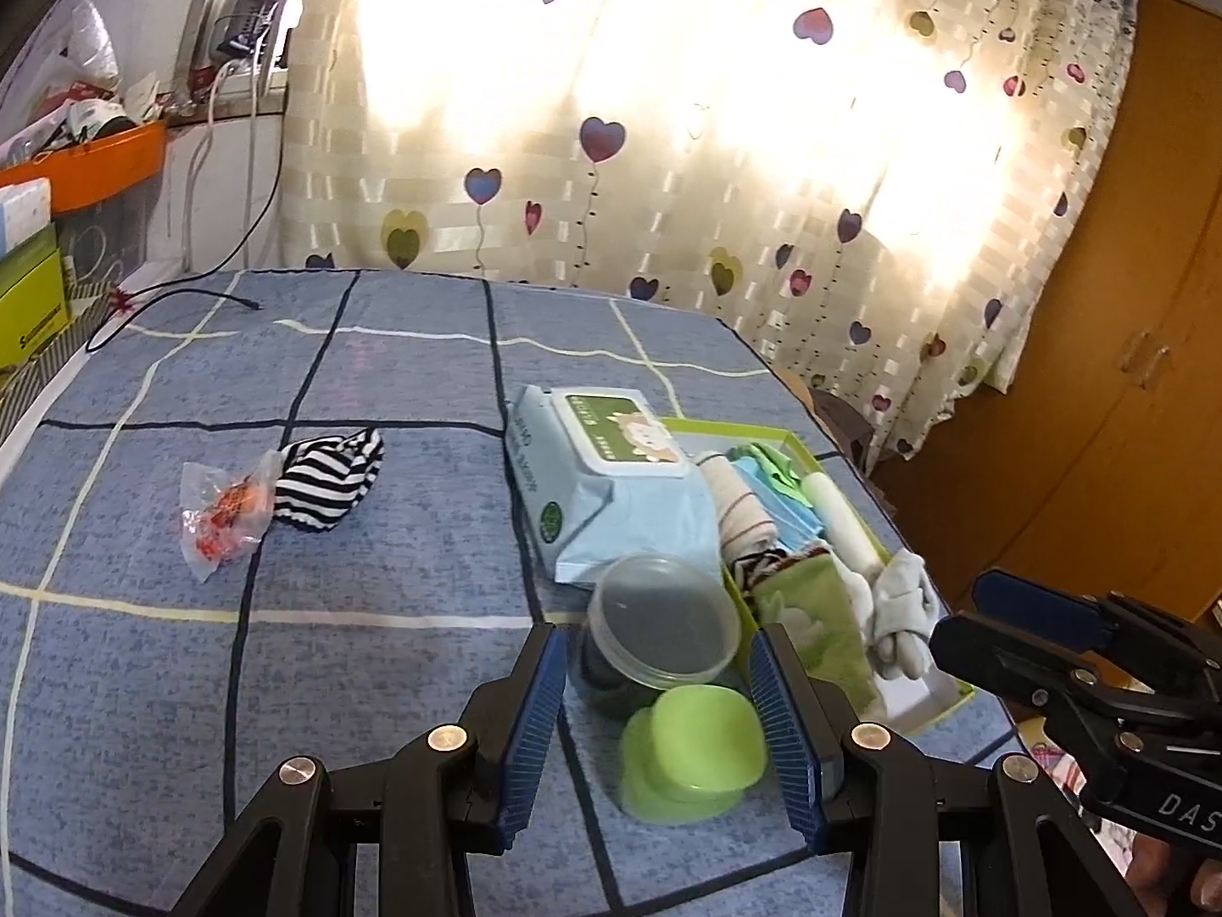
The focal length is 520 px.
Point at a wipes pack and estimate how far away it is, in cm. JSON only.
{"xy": [606, 481], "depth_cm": 27.0}
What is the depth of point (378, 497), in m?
0.29
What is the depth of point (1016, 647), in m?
0.12
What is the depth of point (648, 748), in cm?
18.6
